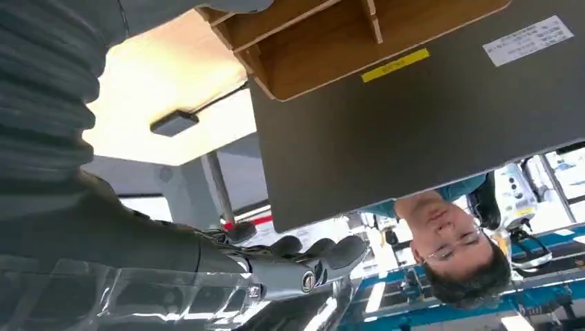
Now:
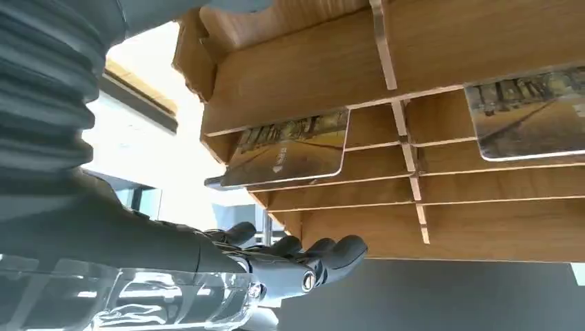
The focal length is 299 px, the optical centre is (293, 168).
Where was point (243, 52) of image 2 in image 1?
out of view
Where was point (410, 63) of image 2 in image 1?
out of view
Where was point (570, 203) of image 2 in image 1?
out of view
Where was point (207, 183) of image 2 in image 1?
[154, 127]
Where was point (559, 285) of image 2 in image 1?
[486, 73]
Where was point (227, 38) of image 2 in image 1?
out of view
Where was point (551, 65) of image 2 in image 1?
out of view
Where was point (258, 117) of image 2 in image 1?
out of view
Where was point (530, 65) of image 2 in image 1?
out of view
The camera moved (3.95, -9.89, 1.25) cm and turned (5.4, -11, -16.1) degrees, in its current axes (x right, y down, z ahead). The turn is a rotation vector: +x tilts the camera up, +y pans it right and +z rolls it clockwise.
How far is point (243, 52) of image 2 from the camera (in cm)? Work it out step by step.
Same point in image 1: out of view, so can't triangulate
Estimated depth ≈ 17.3 cm
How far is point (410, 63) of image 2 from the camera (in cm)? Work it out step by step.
Same point in image 1: out of view, so can't triangulate
Estimated depth ≈ 12.1 cm
